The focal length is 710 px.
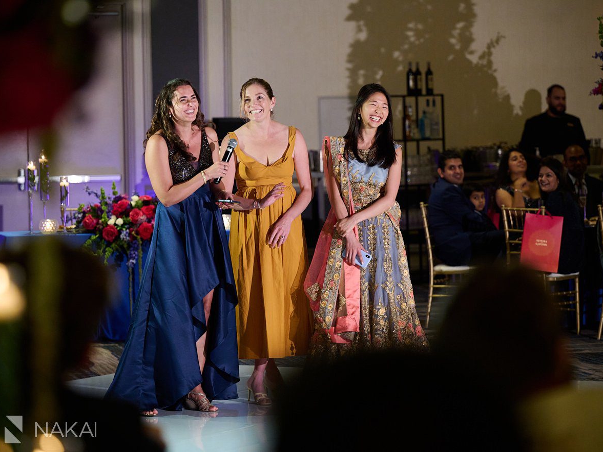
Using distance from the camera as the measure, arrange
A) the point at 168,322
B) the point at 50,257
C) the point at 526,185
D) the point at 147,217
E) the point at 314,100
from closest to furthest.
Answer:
the point at 50,257, the point at 168,322, the point at 147,217, the point at 526,185, the point at 314,100

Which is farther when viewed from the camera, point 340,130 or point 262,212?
point 340,130

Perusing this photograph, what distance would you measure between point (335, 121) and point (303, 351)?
5288 millimetres

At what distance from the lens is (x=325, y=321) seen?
3.04 meters

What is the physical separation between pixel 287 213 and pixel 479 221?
8.07ft

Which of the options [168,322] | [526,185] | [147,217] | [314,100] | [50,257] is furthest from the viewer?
[314,100]

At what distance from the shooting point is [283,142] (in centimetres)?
316

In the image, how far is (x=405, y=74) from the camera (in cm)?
810

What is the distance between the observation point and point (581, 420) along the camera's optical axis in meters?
0.30

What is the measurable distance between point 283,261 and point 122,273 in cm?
182

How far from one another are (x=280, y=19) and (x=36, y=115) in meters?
8.09

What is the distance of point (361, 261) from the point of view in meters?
3.04

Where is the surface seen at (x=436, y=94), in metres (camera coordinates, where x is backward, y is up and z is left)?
(-7.50, 1.39, -1.43)

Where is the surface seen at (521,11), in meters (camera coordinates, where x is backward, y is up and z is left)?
(-8.17, 2.47, -2.53)

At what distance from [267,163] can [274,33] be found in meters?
5.27

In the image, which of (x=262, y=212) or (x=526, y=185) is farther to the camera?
(x=526, y=185)

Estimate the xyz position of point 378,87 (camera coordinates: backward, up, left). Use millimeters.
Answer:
(-3188, 623, -345)

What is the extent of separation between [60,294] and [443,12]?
8322mm

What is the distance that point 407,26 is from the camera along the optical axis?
26.6 ft

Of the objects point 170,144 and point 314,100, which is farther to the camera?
point 314,100

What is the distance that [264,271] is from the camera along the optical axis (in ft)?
9.93

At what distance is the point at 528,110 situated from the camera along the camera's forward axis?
8.15 meters

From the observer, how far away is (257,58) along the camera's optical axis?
26.3 feet
